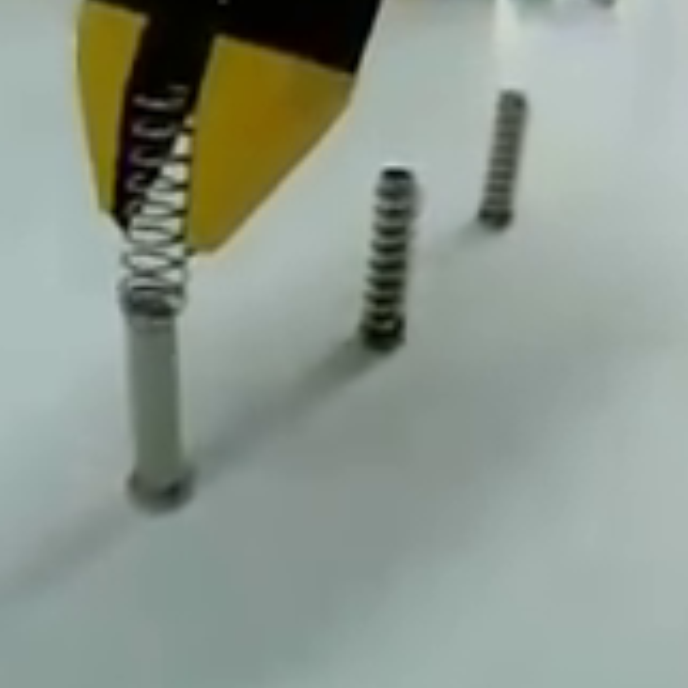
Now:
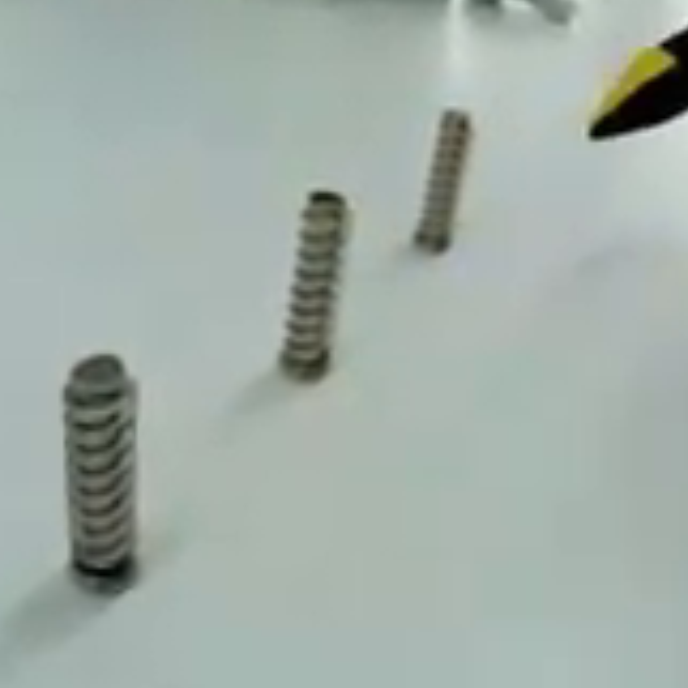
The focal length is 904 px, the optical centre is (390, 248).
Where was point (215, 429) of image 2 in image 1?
[286, 404]
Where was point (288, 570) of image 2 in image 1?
[366, 528]
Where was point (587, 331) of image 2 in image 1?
[642, 300]
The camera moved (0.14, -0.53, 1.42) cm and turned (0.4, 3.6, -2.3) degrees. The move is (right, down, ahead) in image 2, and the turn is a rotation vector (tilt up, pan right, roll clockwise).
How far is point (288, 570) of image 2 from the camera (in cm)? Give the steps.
Match in image 1: (366, 528)
Lens distortion: too large to triangulate
Depth: about 20.5 cm
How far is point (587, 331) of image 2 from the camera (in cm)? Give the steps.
Match in image 1: (642, 300)
Lens distortion: too large to triangulate
Depth: about 33.3 cm
